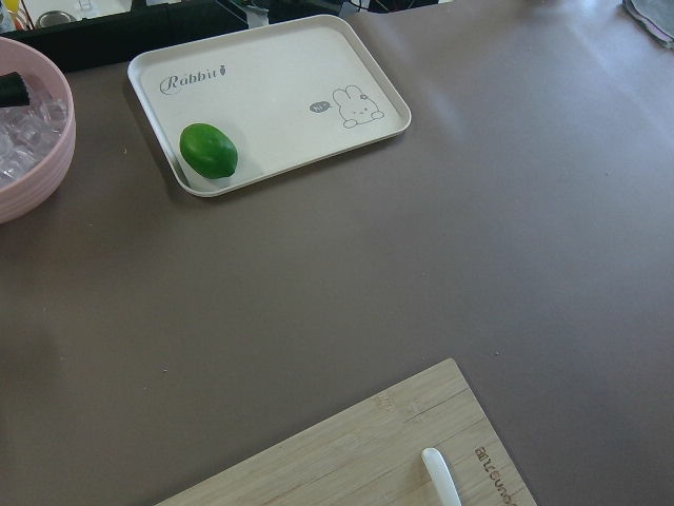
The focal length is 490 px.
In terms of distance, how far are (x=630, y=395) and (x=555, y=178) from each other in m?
0.279

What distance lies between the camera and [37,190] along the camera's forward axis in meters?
0.447

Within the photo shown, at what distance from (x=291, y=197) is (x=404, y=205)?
0.443 ft

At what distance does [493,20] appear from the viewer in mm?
772

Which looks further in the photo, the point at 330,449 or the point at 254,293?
the point at 254,293

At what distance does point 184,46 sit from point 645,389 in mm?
673

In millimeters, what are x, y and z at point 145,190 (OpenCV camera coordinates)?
(-208, -71, 532)

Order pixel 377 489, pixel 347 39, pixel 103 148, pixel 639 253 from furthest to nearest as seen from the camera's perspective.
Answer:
pixel 347 39 → pixel 639 253 → pixel 103 148 → pixel 377 489

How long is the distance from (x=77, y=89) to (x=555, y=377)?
63.0 cm

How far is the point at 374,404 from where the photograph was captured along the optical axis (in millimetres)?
457

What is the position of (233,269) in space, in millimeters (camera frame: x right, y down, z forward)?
(-108, 14, 507)

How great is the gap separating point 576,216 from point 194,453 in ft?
1.696

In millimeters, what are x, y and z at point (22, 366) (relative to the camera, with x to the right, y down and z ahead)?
(-279, 98, 432)

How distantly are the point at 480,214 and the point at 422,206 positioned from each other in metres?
0.073

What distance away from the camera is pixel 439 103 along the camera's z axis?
667mm

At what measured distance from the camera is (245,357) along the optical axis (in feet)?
1.538

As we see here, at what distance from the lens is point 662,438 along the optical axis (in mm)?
502

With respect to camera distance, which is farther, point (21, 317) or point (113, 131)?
point (113, 131)

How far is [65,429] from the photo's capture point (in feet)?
1.362

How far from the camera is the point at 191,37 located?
2.102ft

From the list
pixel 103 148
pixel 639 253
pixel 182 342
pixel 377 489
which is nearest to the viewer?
pixel 377 489

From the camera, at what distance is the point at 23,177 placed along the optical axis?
417mm

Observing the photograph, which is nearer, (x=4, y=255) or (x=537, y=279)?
(x=4, y=255)
